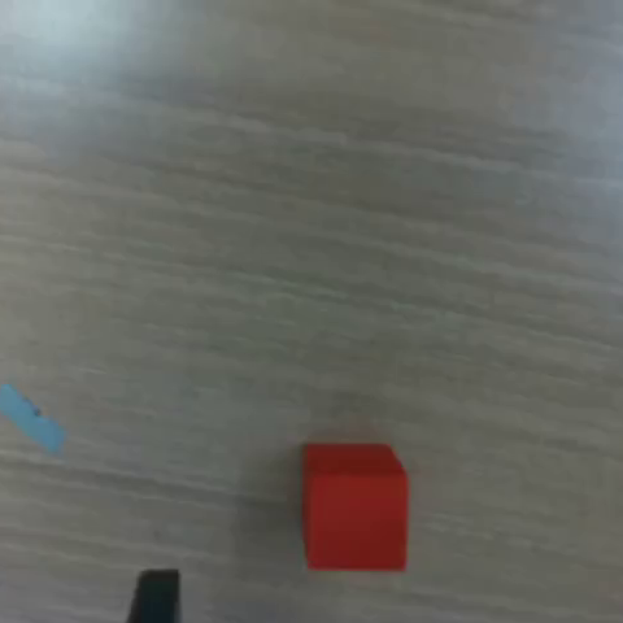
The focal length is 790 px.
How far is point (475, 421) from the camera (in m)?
0.223
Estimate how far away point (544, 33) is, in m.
0.207
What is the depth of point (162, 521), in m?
0.229
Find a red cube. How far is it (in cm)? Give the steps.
Pixel: (356, 496)
Endpoints: (356, 444), (356, 569)
Size in the image = 569 - 444 = 125 px
Real size ≈ 3.4 cm
Distance = focal length × real size / size in the image = 790 × 3.4 / 125 = 21.5 cm
